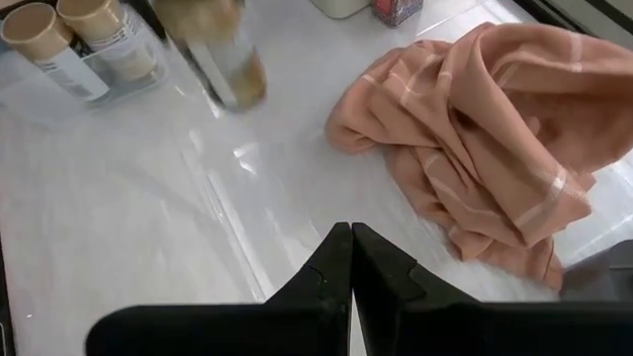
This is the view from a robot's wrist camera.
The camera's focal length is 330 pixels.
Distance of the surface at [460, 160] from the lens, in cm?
It's roughly 30.3 cm from the lens.
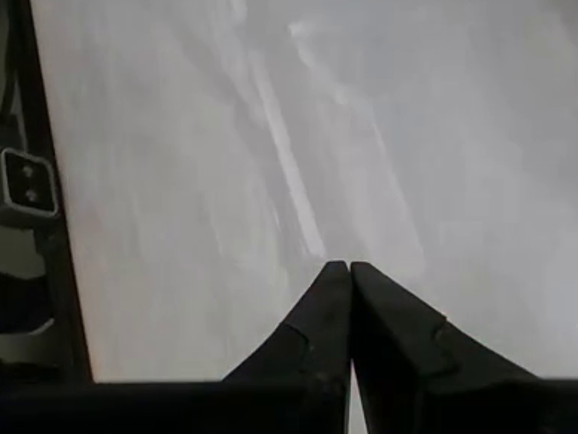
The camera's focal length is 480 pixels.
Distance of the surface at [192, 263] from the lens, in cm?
It's roughly 33.4 cm from the lens.
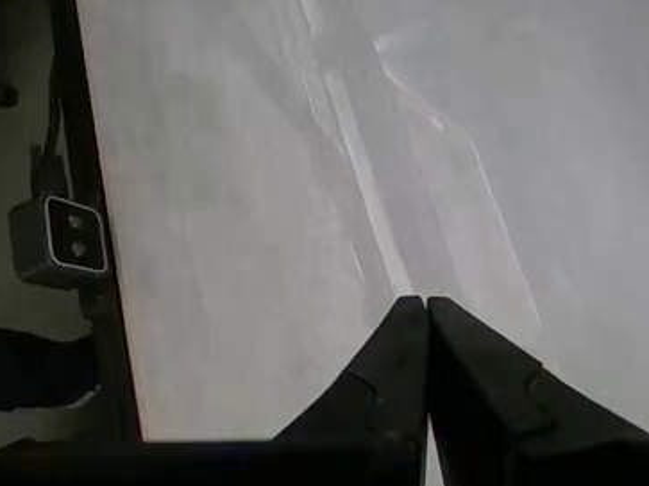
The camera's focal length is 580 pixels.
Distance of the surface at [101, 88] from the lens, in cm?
It's roughly 41.4 cm from the lens.
